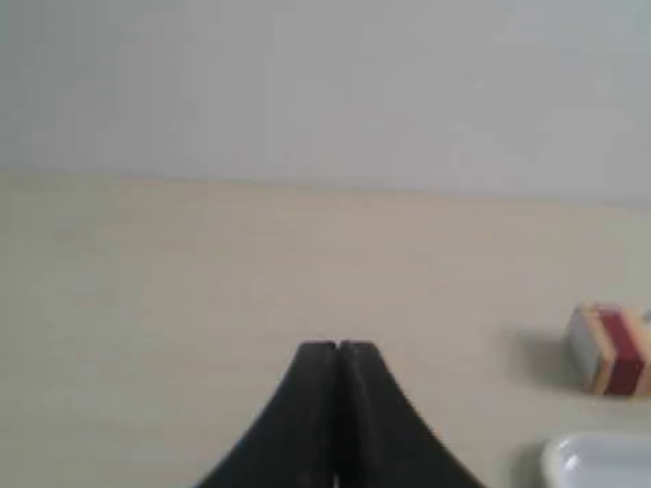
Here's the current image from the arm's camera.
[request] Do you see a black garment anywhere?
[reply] nope
[request] Find the distance between the spot at pixel (x=115, y=270) and the camera. Give it in metres. Digits only.
[reply] 0.564
[request] The spot at pixel (x=289, y=139) is how far from the camera, in metres? Digits only.
[reply] 0.698
